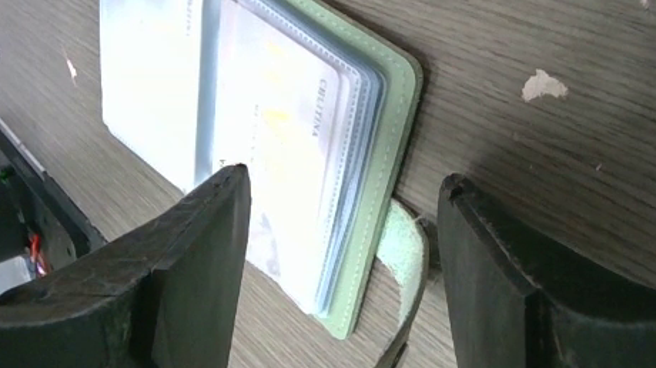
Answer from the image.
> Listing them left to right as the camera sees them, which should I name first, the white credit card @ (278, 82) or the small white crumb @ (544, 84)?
the white credit card
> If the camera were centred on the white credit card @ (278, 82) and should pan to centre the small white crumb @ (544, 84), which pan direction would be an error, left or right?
left
